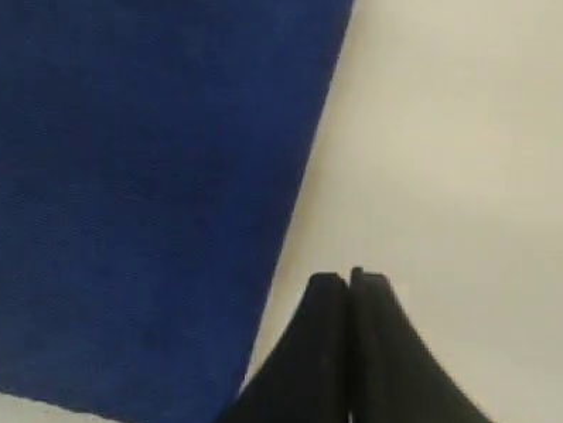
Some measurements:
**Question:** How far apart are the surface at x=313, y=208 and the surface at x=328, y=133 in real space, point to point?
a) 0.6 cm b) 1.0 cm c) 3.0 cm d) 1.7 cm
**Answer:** c

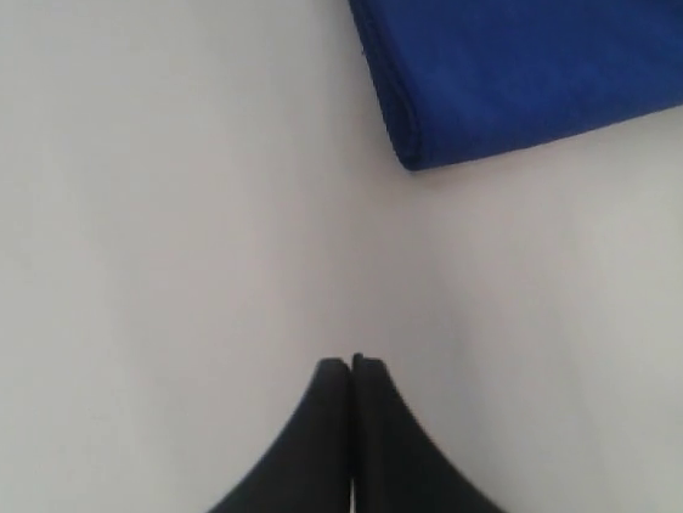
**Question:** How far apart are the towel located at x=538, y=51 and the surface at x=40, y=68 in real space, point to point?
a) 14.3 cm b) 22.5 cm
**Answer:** b

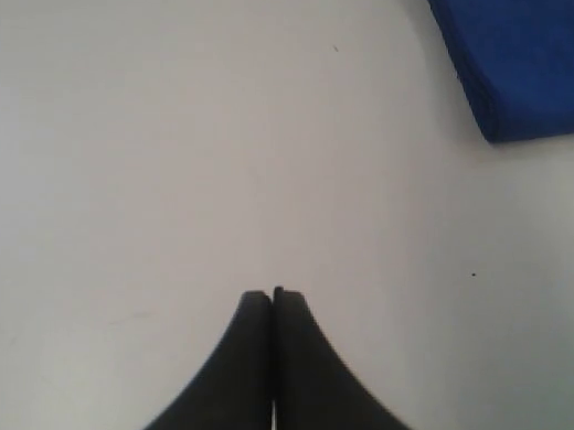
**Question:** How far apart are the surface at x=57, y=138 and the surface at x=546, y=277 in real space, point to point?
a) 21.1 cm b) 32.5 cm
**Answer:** b

